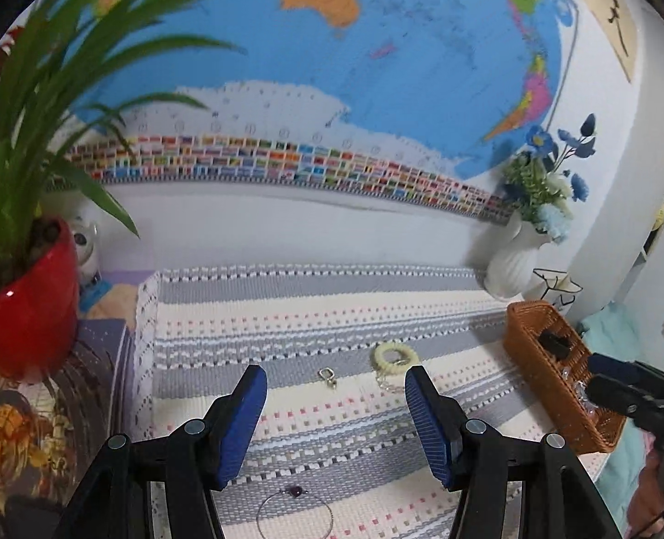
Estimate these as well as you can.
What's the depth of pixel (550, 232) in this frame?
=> 38.9 cm.
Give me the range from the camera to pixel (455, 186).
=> 43.3 cm.
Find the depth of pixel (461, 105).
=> 34.3 cm.
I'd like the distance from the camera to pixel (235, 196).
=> 33.8 cm.
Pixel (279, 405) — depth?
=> 24.3 cm.
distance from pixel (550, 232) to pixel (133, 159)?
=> 63.7 cm.
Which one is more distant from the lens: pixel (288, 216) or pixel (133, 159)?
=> Pixel (288, 216).
